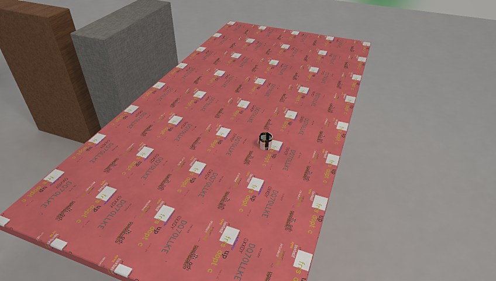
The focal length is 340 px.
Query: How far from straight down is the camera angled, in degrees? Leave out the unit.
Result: 51
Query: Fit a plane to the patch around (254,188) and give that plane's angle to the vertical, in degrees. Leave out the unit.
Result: 90
